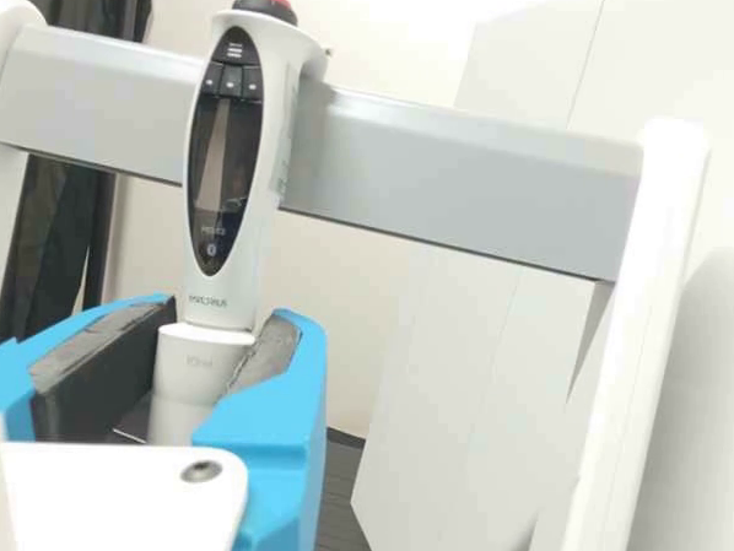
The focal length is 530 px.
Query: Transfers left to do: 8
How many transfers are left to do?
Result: There are 8 transfers left to do.
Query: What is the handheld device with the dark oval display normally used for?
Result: Measuring and dispensing liquids
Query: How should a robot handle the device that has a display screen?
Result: Grip its body gently, keeping it upright
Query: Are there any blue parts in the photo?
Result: Yes, there are blue parts near the bottom of the photo.
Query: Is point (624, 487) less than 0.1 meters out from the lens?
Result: no
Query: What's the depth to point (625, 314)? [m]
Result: Depth: 0.184 meters.
